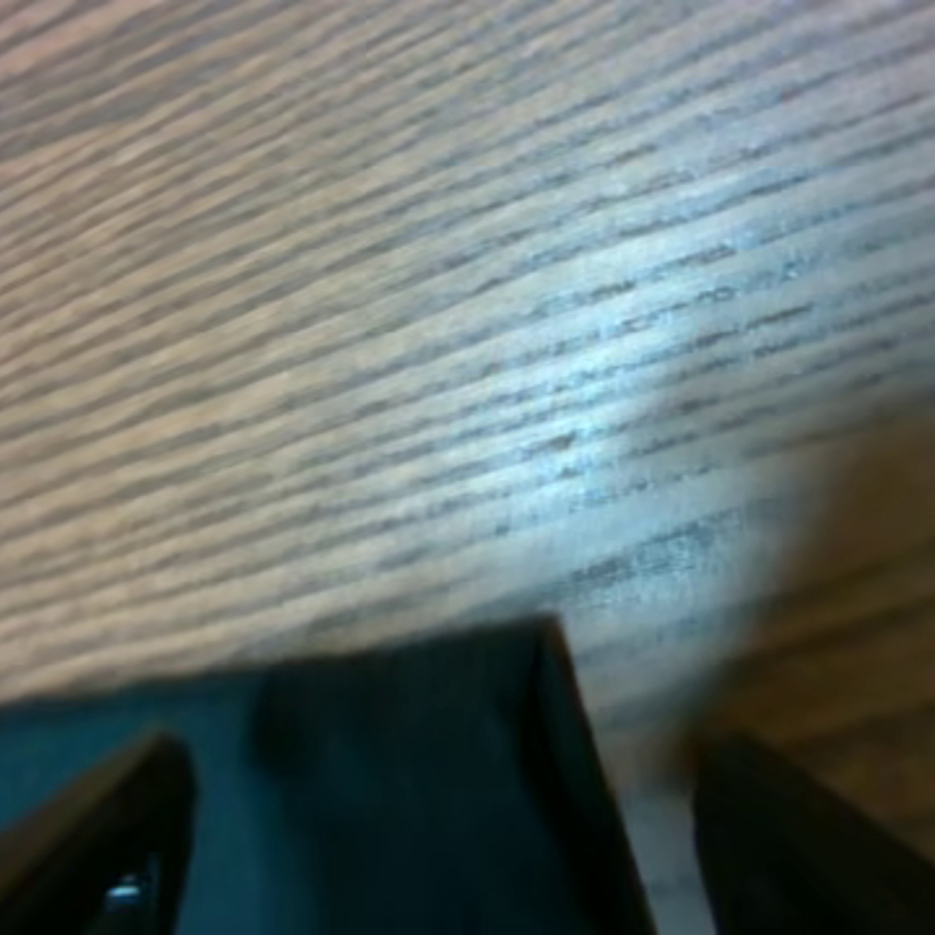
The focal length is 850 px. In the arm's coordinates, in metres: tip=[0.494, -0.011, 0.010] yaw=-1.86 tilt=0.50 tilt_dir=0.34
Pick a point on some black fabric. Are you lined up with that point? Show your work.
Black fabric: pixel (406, 814)
Spot straight below the gripper: (470, 736)
Gap right in the image ≈ -0.008 m
Gap up in the image ≈ -0.011 m
Image right, in the arm's axes = (cos(yaw), sin(yaw)) = (cos(-1.86), sin(-1.86)) = (-0.285, -0.958)
Image up, in the arm's axes = (-sin(yaw), cos(yaw)) = (0.958, -0.285)
Move = gap right × image right + gap up × image up = -0.008 × (-0.285, -0.958) + (-0.011) × (0.958, -0.285) = (-0.008, 0.011) m
Goal = tip + move = (0.494, -0.011) + (-0.008, 0.011) = (0.486, 0.000) m
Length of the move = √((-0.008)² + 0.011²) = 0.014 m
Lined up (within 0.02 m)? 0.014 < 0.02, so yes
